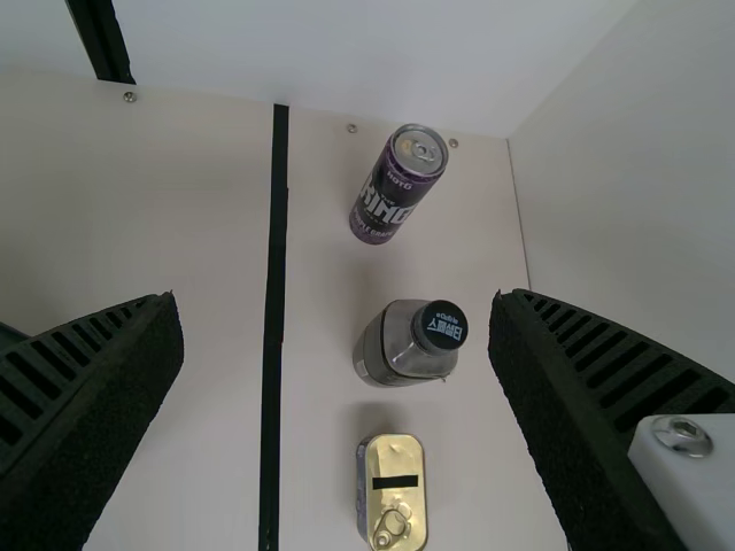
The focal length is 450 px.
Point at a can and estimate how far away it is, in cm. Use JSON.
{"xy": [411, 161], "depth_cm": 39.2}
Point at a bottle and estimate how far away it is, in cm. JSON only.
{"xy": [409, 344], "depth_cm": 34.7}
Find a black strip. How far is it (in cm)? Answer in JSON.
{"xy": [93, 16], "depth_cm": 43.0}
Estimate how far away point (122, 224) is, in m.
0.455
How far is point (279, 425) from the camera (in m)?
0.433
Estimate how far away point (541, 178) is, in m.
0.561
